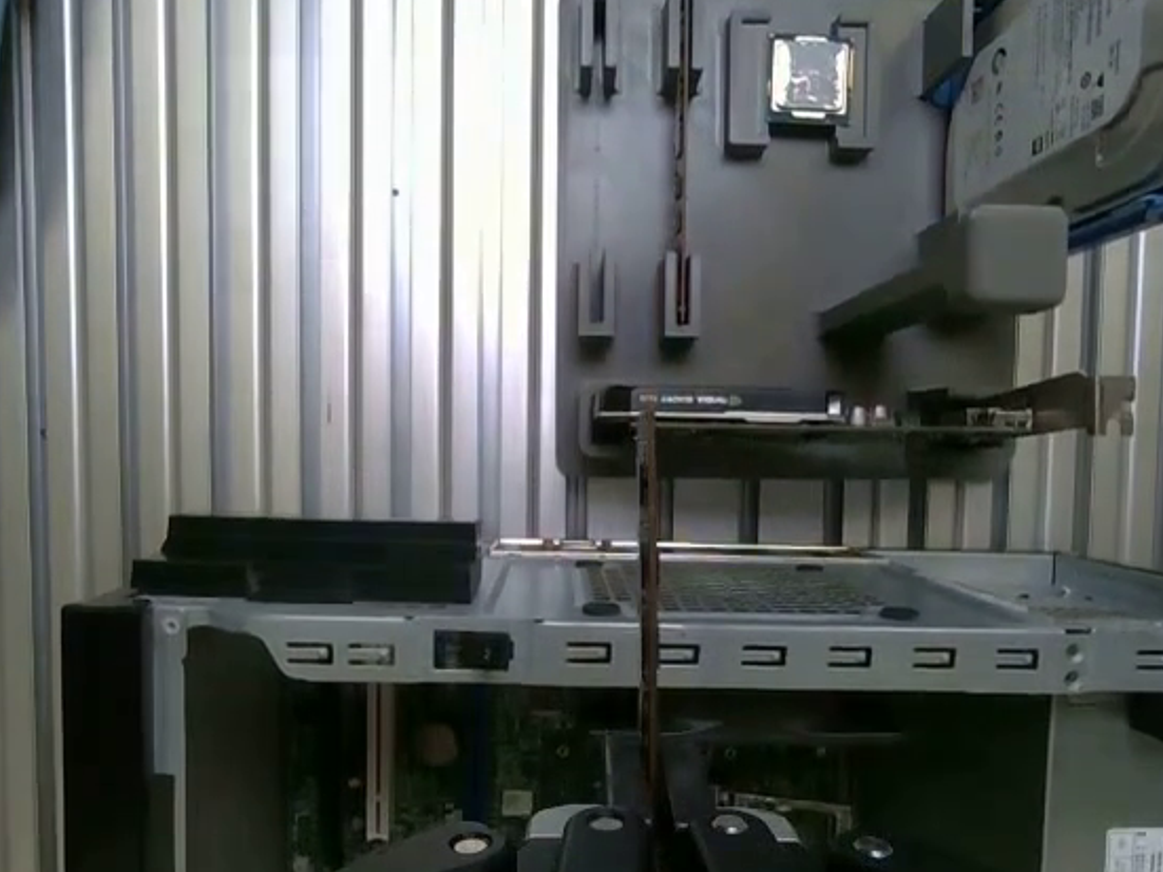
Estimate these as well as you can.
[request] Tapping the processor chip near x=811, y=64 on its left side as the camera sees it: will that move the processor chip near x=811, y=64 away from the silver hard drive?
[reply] No.
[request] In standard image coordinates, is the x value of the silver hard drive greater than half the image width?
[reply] Yes.
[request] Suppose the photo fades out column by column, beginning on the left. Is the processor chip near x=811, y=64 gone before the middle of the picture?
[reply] No.
